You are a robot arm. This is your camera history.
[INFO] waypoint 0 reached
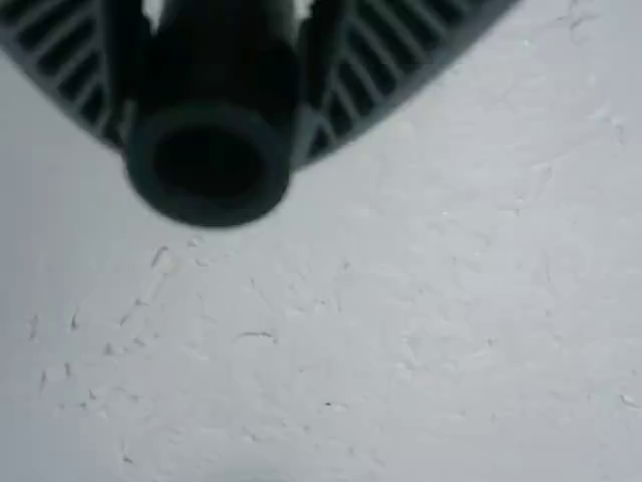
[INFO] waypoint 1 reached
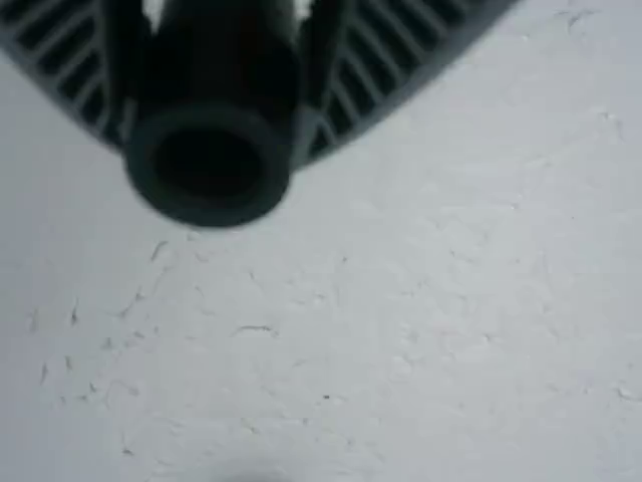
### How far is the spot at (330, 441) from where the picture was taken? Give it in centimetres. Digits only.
21.0

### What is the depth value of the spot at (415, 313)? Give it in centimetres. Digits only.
22.1

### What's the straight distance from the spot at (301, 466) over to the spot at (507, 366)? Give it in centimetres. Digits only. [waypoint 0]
10.1

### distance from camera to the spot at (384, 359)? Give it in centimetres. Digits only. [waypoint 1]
21.7

